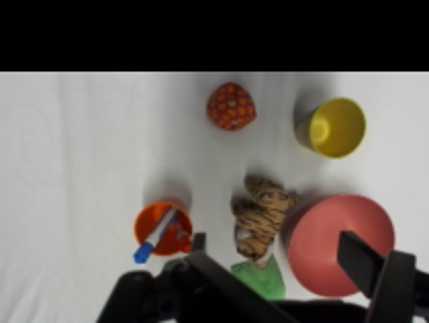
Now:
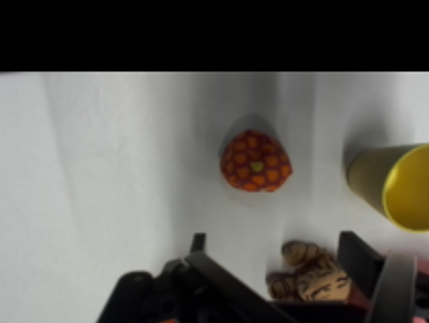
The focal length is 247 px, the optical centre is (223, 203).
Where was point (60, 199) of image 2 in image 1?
[82, 118]
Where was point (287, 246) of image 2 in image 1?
[248, 178]
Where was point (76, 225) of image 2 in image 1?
[91, 141]
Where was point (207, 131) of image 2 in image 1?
[199, 82]
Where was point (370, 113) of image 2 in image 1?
[312, 86]
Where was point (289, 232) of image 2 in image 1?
[250, 166]
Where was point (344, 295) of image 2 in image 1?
[283, 206]
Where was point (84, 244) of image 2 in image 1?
[95, 157]
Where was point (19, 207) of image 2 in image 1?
[48, 120]
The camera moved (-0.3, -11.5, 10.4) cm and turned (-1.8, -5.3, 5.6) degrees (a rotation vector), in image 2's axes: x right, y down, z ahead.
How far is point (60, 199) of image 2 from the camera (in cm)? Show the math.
Match in image 1: (82, 118)
Lens distortion: small
Without the rotation = (82, 118) rotated by (1.8, 5.3, -5.6) degrees = (102, 126)
Parallax in y = 126 − 199 = -73 px
Pixels from centre = 126 − 203 = -77 px
Depth = (focal length × move down − pixels from centre × move ahead) / parallax = (247 × (-11.5) − (-77) × 10.4) / (-73) = (-2840.5 − (-800.8)) / (-73) = -2039.7 / (-73) = 27.9 cm
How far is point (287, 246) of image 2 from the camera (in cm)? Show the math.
Match in image 1: (248, 178)
Lens distortion: small
Without the rotation = (248, 178) rotated by (1.8, 5.3, -5.6) degrees = (268, 166)
Parallax in y = 166 − 246 = -80 px
Pixels from centre = 166 − 203 = -37 px
Depth = (focal length × move down − pixels from centre × move ahead) / parallax = (247 × (-11.5) − (-37) × 10.4) / (-80) = (-2840.5 − (-384.8)) / (-80) = -2455.7 / (-80) = 30.7 cm
